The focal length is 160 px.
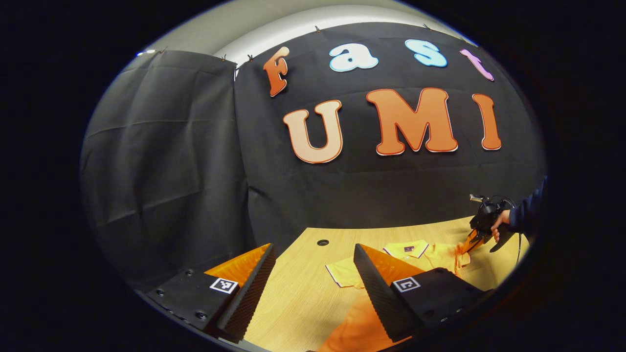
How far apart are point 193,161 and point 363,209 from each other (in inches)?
33.86

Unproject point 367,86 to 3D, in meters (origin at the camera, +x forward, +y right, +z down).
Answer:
(0.569, 0.251, -0.482)

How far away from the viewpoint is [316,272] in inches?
18.14

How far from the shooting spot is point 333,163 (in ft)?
2.388

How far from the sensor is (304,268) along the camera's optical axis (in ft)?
1.607

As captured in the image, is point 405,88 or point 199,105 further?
point 199,105

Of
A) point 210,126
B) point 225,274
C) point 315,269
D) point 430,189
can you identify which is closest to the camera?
point 225,274

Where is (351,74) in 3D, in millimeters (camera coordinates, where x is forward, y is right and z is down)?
(584, 187, -579)

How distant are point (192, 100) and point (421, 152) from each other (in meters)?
1.156

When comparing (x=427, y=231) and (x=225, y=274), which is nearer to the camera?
(x=225, y=274)

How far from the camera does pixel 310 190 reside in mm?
808

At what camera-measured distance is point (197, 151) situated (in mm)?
598

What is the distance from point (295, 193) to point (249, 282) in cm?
76.0

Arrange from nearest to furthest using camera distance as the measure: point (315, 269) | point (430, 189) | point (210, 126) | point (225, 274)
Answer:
point (225, 274), point (315, 269), point (430, 189), point (210, 126)

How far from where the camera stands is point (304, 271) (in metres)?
0.470

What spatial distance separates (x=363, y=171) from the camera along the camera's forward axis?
2.228 ft

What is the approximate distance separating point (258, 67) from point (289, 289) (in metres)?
1.358

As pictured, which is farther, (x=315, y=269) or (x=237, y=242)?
(x=237, y=242)

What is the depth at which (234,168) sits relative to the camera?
77.3cm

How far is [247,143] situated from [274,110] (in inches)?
10.43

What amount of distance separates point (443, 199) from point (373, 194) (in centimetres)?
36.5

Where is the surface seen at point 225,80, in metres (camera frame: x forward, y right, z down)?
(0.704, -0.568, -0.733)

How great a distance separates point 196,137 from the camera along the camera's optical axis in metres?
0.589
